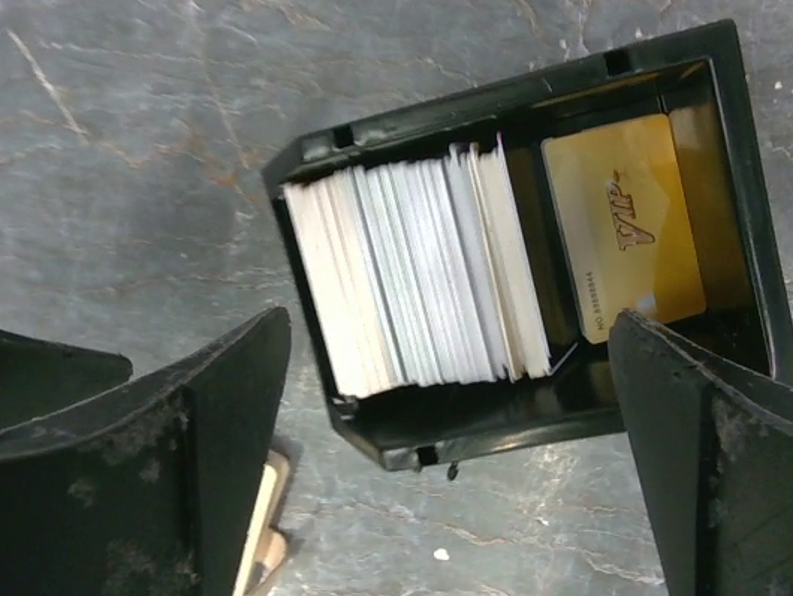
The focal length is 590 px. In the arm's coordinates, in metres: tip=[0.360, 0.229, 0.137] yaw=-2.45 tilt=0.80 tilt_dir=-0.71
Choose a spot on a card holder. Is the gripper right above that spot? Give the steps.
Card holder: pixel (721, 186)
Going straight down, the gripper lands at: (479, 282)
Gap right in the picture ≈ 0.079 m
Gap up in the picture ≈ 0.034 m
Picture right, in the arm's axes = (cos(yaw), sin(yaw)) = (cos(-2.45), sin(-2.45)) = (-0.770, -0.638)
Picture up, in the arm's axes = (-sin(yaw), cos(yaw)) = (0.638, -0.770)
Move = gap right * picture right + gap up * picture up = 0.079 * (-0.770, -0.638) + 0.034 * (0.638, -0.770) = (-0.039, -0.077) m
Target = tip + move = (0.360, 0.229) + (-0.039, -0.077) = (0.321, 0.152) m
Length of the move = sqrt((-0.039)^2 + (-0.077)^2) = 0.086 m
Lined up (within 0.02 m)? 0.086 >= 0.02, so no
